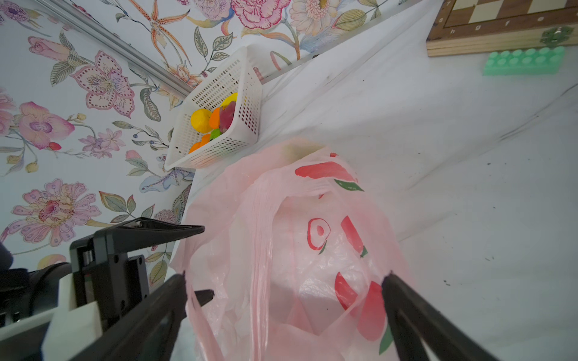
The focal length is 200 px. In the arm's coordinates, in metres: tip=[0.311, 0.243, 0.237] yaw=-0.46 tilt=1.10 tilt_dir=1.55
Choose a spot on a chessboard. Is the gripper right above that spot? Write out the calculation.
Chessboard: pixel (474, 25)
Spot straight below the gripper: (399, 288)
Offset right in the image: about 0.161 m
Offset up in the image: about 0.279 m
Image right, in the arm's axes = (cos(yaw), sin(yaw)) = (cos(-0.46), sin(-0.46)) = (0.896, -0.444)
Image up, in the arm's axes = (-sin(yaw), cos(yaw)) = (0.444, 0.896)
Move = offset right * image right + offset up * image up = 0.161 * (0.896, -0.444) + 0.279 * (0.444, 0.896) = (0.268, 0.179) m
New position = tip + move = (0.311, 0.243) + (0.268, 0.179) = (0.579, 0.422) m
Length of the move = sqrt(0.268^2 + 0.179^2) = 0.322 m
Lined up (within 0.02 m)? 0.322 >= 0.02, so no
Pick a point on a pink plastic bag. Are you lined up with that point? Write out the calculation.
Pink plastic bag: pixel (296, 257)
Spot straight below the gripper: (399, 288)
Offset right in the image: about -0.150 m
Offset up in the image: about 0.041 m
Image right, in the arm's axes = (cos(yaw), sin(yaw)) = (cos(-0.46), sin(-0.46)) = (0.896, -0.444)
Image up, in the arm's axes = (-sin(yaw), cos(yaw)) = (0.444, 0.896)
Move = offset right * image right + offset up * image up = -0.150 * (0.896, -0.444) + 0.041 * (0.444, 0.896) = (-0.116, 0.103) m
New position = tip + move = (0.311, 0.243) + (-0.116, 0.103) = (0.195, 0.346) m
Length of the move = sqrt((-0.116)^2 + 0.103^2) = 0.155 m
Lined up (within 0.02 m)? 0.155 >= 0.02, so no
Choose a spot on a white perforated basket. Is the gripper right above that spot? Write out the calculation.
White perforated basket: pixel (227, 144)
Spot straight below the gripper: (399, 288)
Offset right in the image: about -0.296 m
Offset up in the image: about 0.283 m
Image right, in the arm's axes = (cos(yaw), sin(yaw)) = (cos(-0.46), sin(-0.46)) = (0.896, -0.444)
Image up, in the arm's axes = (-sin(yaw), cos(yaw)) = (0.444, 0.896)
Move = offset right * image right + offset up * image up = -0.296 * (0.896, -0.444) + 0.283 * (0.444, 0.896) = (-0.140, 0.385) m
New position = tip + move = (0.311, 0.243) + (-0.140, 0.385) = (0.171, 0.628) m
Length of the move = sqrt((-0.140)^2 + 0.385^2) = 0.410 m
Lined up (within 0.02 m)? 0.410 >= 0.02, so no
